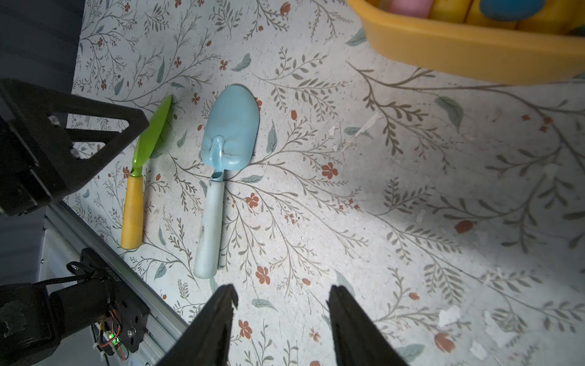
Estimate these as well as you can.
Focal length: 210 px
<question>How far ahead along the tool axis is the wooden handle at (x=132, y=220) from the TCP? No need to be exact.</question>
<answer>17 cm.</answer>
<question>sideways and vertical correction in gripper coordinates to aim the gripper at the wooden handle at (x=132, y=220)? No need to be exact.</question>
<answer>Aligning the claw with the wooden handle at (x=132, y=220) in the end effector's frame takes 21 cm to the left and 9 cm down.</answer>
